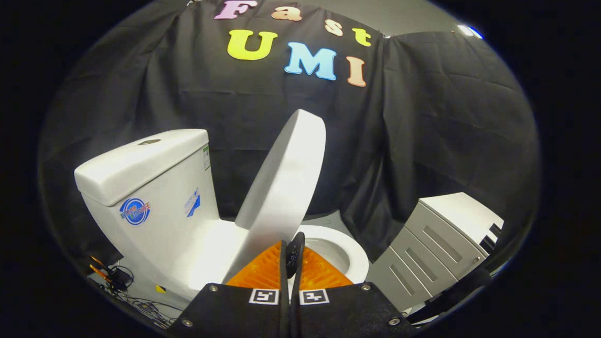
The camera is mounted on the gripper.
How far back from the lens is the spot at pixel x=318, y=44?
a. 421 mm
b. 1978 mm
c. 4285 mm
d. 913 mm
d
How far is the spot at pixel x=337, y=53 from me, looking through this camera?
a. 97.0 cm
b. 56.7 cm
a
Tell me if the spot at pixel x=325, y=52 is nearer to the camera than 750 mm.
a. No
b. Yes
a
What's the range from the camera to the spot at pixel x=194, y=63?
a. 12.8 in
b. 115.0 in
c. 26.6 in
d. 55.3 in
c
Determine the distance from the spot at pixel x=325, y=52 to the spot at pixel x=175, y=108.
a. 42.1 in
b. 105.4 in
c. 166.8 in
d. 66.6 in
a
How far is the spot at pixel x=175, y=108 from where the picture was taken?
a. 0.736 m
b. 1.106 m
a
